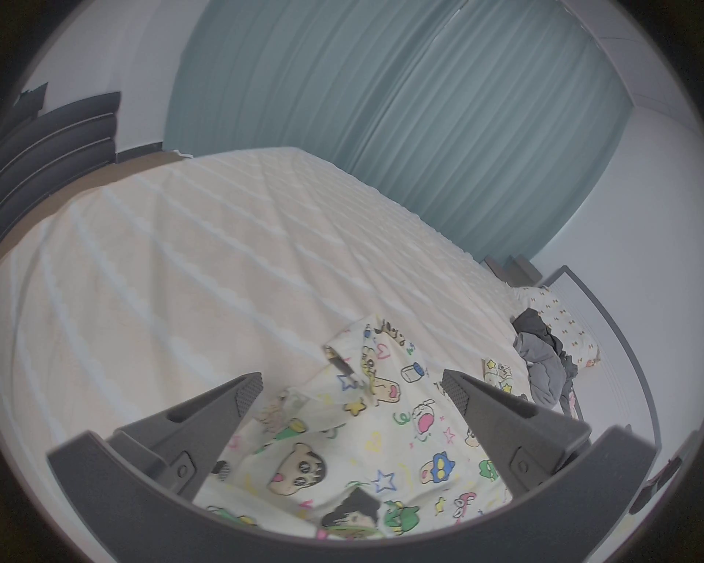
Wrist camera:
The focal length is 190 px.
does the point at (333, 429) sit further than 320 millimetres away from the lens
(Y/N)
N.
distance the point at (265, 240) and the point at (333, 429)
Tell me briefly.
It's about 270 millimetres.
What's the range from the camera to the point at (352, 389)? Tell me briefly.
It's roughly 186 millimetres from the lens.
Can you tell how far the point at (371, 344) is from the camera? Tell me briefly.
Roughly 217 millimetres.
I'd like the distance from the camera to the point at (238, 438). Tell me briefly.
It's about 108 millimetres away.
